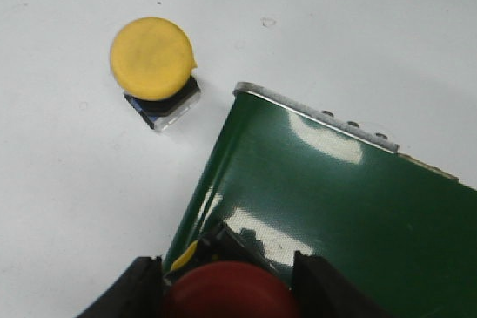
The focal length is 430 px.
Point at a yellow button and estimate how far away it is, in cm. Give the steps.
Position in the image: (151, 57)
Edges: (122, 29), (180, 87)
Size in pixels = sqrt((180 - 122)^2 + (87 - 29)^2) = 82 px
Physical size ≈ 3.7 cm
Depth = focal length * physical size / size in pixels = 430 * 3.7 / 82 = 19.4 cm
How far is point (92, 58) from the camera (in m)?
0.269
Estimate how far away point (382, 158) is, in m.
0.199
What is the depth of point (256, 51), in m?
0.274
